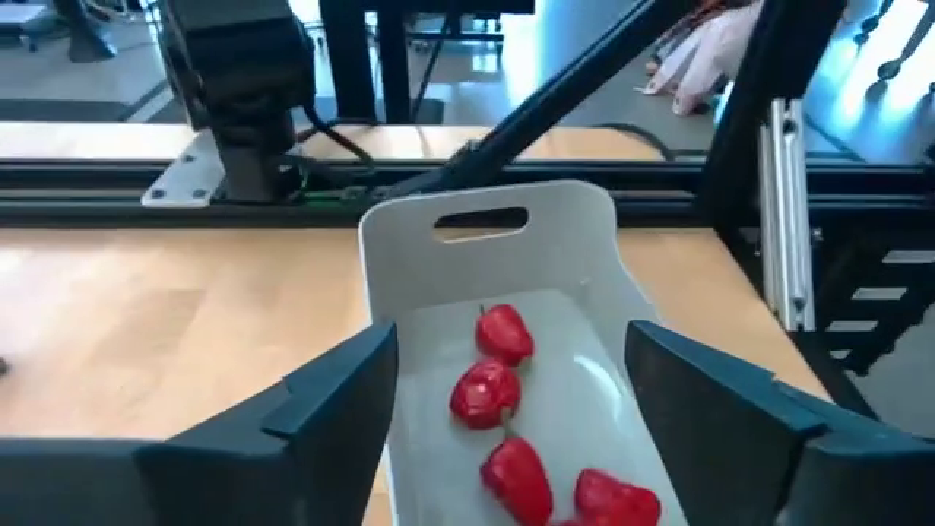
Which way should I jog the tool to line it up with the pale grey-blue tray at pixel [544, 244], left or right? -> right
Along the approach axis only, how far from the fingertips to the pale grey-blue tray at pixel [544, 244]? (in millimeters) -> 182 millimetres
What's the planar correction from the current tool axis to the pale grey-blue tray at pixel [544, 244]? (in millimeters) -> 34 millimetres to the right, then 31 millimetres down
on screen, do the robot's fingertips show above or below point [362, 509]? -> above
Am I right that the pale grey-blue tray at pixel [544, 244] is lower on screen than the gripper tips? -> no
